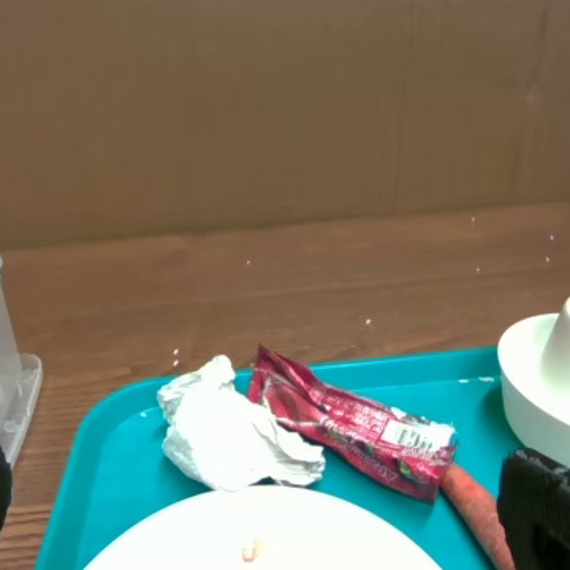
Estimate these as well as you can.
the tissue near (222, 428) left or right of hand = left
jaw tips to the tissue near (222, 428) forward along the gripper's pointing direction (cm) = 15.3
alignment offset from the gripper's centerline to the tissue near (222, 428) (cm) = left by 1.9, down by 12.5
